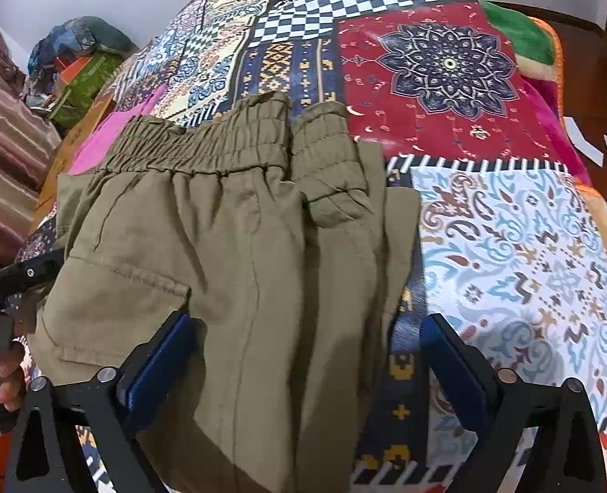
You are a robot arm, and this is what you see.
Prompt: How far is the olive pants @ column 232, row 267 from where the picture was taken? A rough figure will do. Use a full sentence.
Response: From the lens, the olive pants @ column 232, row 267 are about 0.11m away.

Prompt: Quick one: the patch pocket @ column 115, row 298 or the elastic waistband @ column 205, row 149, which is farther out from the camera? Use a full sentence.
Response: In terms of distance to the camera, between the elastic waistband @ column 205, row 149 and the patch pocket @ column 115, row 298 the larger belongs to the elastic waistband.

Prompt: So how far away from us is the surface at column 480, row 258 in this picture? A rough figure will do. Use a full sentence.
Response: The range from the camera to the surface at column 480, row 258 is 0.11m.

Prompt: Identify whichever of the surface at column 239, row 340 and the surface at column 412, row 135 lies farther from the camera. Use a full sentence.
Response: Comparing how far the surface at column 239, row 340 and the surface at column 412, row 135 are from the camera, the farther is the surface at column 412, row 135.

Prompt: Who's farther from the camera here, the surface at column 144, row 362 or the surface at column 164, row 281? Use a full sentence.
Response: Given the surface at column 144, row 362 and the surface at column 164, row 281, the farther one from the lens is the surface at column 164, row 281.

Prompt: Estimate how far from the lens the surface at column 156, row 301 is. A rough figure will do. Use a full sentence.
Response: The photo places the surface at column 156, row 301 at a depth of 0.11m.

